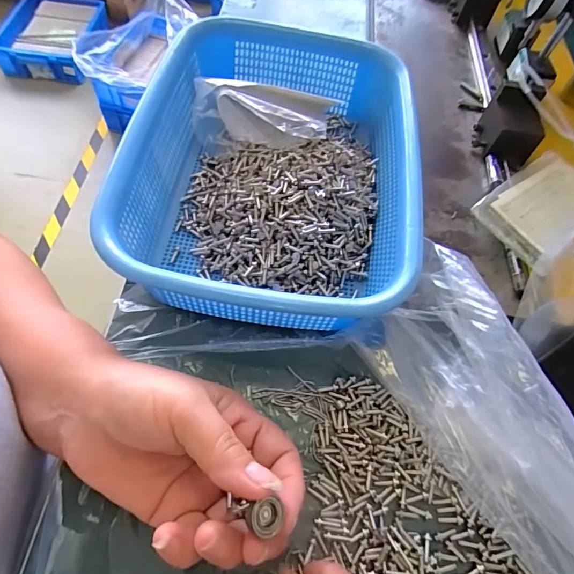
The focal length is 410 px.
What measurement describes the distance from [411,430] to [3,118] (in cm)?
176.9

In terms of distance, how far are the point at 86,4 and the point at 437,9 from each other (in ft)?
6.139

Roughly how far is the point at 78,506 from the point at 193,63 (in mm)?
355

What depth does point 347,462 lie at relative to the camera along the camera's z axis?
0.256 m

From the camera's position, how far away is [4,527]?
0.208m

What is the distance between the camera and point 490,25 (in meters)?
0.507

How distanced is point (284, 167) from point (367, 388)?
18.2 centimetres

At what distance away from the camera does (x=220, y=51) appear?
38.9cm

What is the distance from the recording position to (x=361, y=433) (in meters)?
0.265

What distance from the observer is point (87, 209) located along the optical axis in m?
1.295

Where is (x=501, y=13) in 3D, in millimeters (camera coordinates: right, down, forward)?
(258, -327, 493)

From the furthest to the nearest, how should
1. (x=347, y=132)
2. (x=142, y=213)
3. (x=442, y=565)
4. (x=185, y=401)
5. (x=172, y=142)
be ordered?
(x=347, y=132), (x=172, y=142), (x=142, y=213), (x=442, y=565), (x=185, y=401)

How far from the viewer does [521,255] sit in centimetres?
31.0

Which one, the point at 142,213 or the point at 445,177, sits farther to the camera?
the point at 445,177

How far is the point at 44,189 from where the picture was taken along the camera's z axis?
1.353m

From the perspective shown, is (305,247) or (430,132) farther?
(430,132)

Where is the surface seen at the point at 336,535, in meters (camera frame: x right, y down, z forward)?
(0.029, 0.145, 0.234)

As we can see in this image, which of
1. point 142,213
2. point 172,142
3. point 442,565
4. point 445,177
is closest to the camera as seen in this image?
point 442,565

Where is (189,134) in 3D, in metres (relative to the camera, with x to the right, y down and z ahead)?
(-0.091, -0.141, 0.381)

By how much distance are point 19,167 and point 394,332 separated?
60.78 inches

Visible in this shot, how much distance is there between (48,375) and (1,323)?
6.0 centimetres

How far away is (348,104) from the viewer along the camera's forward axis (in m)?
0.416

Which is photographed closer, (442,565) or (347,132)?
(442,565)
